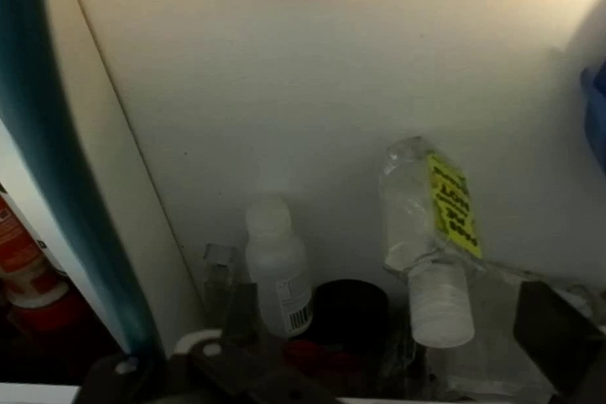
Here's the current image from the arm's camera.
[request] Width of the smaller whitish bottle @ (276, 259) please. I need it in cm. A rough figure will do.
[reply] 3 centimetres.
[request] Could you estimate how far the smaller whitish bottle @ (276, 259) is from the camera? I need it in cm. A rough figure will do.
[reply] 25 centimetres.
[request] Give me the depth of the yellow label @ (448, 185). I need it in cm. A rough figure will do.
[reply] 21 centimetres.
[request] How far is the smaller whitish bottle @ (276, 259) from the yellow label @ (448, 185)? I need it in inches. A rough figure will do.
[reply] 4 inches.
